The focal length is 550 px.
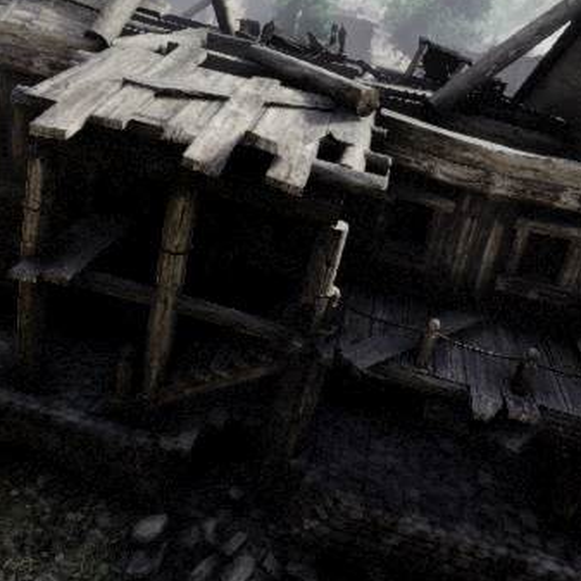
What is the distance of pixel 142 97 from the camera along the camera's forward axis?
309 inches

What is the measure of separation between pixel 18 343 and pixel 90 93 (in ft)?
14.8

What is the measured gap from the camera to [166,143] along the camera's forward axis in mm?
7582

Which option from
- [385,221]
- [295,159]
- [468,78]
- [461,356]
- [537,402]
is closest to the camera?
[295,159]

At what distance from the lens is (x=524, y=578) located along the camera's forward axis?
8619 mm

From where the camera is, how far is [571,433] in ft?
27.6

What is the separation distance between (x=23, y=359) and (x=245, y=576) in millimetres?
5224

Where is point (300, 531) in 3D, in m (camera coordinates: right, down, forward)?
(0.17, 3.99, 9.21)

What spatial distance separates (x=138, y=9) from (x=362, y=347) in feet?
25.2

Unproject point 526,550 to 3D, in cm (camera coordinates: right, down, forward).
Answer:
(370, 406, 871)

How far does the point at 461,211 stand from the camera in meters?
9.75

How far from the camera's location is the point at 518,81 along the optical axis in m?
45.8

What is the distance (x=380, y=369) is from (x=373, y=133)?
12.4 ft

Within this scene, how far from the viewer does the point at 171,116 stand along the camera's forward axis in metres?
7.67

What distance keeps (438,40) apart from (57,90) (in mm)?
59036

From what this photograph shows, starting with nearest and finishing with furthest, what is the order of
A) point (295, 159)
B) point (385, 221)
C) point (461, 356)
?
point (295, 159) < point (461, 356) < point (385, 221)

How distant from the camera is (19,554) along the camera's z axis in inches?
349

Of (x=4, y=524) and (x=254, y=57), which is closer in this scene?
(x=4, y=524)

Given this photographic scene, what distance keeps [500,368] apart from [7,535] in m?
8.50

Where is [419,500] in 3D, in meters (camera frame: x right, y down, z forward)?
(2.19, 3.54, 9.39)

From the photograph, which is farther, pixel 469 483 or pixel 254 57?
pixel 254 57

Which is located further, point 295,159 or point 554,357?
point 554,357

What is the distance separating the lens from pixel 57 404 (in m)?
9.83
